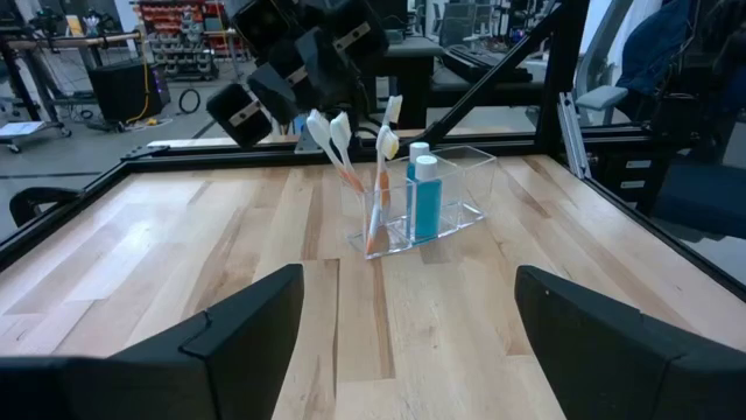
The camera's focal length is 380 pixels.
Input: I need the distance from the fingertips to the blue bottle at pixel 426,197.
Output: 29.8 centimeters
Input: How far must I push the gripper forward so the fingertips line up with the toothbrush at pixel 340,123?
Output: 22.1 centimeters
Input: I'm the arm. In my wrist camera, how far is the toothbrush at pixel 340,123 above or below where I'm pointing?
Output: 1.9 centimeters up
Input: Which direction, left or right, aligns the end effector with the toothbrush at pixel 340,123?
Output: Left
